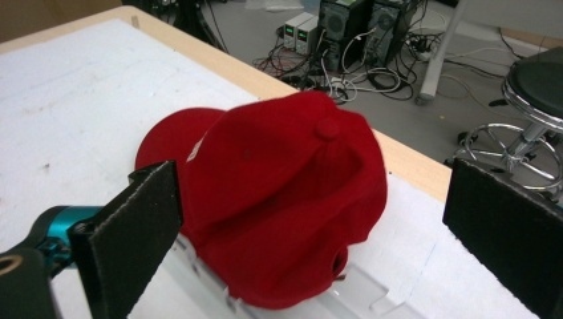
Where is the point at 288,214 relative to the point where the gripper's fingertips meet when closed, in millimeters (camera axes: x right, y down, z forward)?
(-4, 28, 69)

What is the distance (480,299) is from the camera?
0.234m

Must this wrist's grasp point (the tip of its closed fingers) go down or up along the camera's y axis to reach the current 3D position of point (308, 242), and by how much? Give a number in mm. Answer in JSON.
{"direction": "down", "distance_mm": 43}

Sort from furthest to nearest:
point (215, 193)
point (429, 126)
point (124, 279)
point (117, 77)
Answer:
point (429, 126) → point (117, 77) → point (215, 193) → point (124, 279)

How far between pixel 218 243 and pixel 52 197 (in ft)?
0.689

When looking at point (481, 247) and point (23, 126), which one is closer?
point (481, 247)

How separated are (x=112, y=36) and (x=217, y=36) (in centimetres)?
150.1

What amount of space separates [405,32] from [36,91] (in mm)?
1780

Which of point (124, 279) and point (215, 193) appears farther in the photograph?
point (215, 193)

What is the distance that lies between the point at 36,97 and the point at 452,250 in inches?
21.43

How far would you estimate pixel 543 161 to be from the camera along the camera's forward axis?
1.131m

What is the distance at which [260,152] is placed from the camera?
20.6 cm

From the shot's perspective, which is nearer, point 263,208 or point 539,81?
point 263,208

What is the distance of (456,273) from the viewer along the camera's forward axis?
9.79 inches

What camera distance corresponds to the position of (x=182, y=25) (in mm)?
1392

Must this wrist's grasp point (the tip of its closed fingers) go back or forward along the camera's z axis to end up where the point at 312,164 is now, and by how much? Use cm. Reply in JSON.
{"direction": "forward", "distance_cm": 7.3}

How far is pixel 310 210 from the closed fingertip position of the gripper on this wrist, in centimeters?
6.8

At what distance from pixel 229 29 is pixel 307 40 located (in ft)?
2.044

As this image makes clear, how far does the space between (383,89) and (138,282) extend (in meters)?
1.616

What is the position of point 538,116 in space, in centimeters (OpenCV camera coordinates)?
(69.8, -11.6, 77.8)

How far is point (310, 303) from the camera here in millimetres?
231

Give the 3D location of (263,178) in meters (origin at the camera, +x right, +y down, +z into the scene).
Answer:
(-0.012, 0.014, 0.199)

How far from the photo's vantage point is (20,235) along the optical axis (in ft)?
0.868

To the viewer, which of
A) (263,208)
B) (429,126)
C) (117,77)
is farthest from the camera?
(429,126)

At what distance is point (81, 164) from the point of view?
1.055 ft

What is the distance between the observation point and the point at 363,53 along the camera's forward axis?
1.647m

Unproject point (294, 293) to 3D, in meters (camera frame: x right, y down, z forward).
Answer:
(0.008, 0.081, 0.174)
